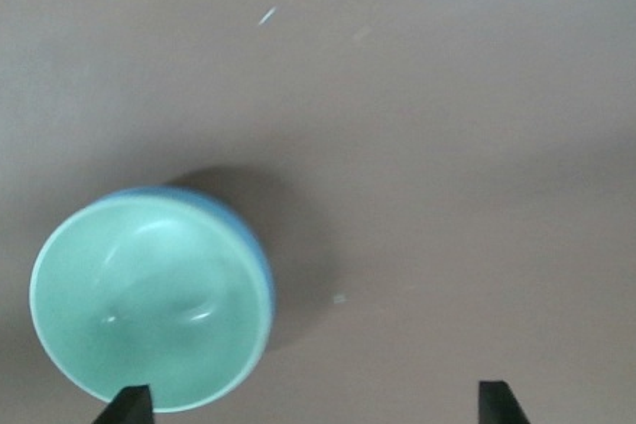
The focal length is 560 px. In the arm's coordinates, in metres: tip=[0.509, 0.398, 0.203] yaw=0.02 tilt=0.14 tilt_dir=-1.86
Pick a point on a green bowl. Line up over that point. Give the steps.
Green bowl: at (149, 301)
Going straight down, the gripper lands at: (347, 208)
Offset right in the picture ≈ -0.118 m
Offset up in the picture ≈ -0.048 m
Picture right, in the arm's axes = (cos(yaw), sin(yaw)) = (cos(0.02), sin(0.02)) = (1.000, 0.020)
Picture up, in the arm's axes = (-sin(yaw), cos(yaw)) = (-0.020, 1.000)
Move = offset right × picture right + offset up × picture up = -0.118 × (1.000, 0.020) + (-0.048) × (-0.020, 1.000) = (-0.117, -0.050) m
New position = tip + move = (0.509, 0.398) + (-0.117, -0.050) = (0.392, 0.348) m
Length of the move = √((-0.117)² + (-0.050)²) = 0.127 m
Lined up before the move (within 0.02 m)? 0.127 ≥ 0.02, so no
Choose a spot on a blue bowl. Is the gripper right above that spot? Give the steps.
Blue bowl: at (262, 259)
Going straight down, the gripper lands at: (347, 208)
Offset right in the picture ≈ -0.043 m
Offset up in the picture ≈ -0.012 m
Picture right, in the arm's axes = (cos(yaw), sin(yaw)) = (cos(0.02), sin(0.02)) = (1.000, 0.020)
Picture up, in the arm's axes = (-sin(yaw), cos(yaw)) = (-0.020, 1.000)
Move = offset right × picture right + offset up × picture up = -0.043 × (1.000, 0.020) + (-0.012) × (-0.020, 1.000) = (-0.043, -0.013) m
New position = tip + move = (0.509, 0.398) + (-0.043, -0.013) = (0.466, 0.385) m
Length of the move = √((-0.043)² + (-0.013)²) = 0.045 m
Lined up (within 0.02 m)? 0.045 ≥ 0.02, so no
